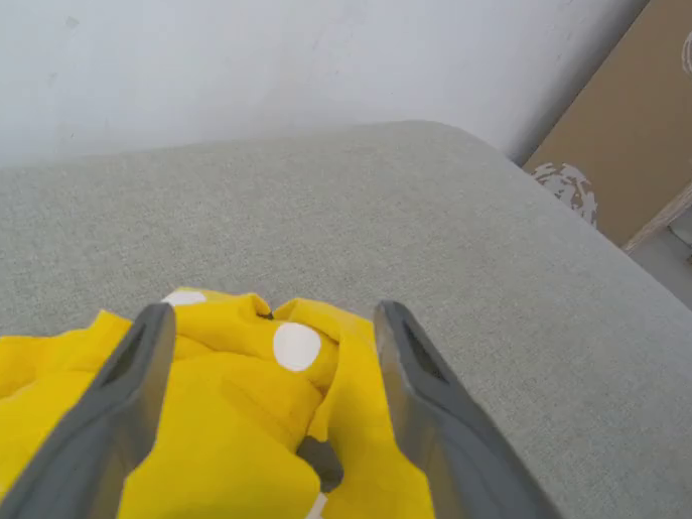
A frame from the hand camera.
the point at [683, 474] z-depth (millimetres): 351
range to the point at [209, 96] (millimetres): 503
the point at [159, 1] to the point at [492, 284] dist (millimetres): 365
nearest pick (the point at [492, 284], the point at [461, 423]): point at [461, 423]
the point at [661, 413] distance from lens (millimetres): 387
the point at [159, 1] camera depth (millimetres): 405
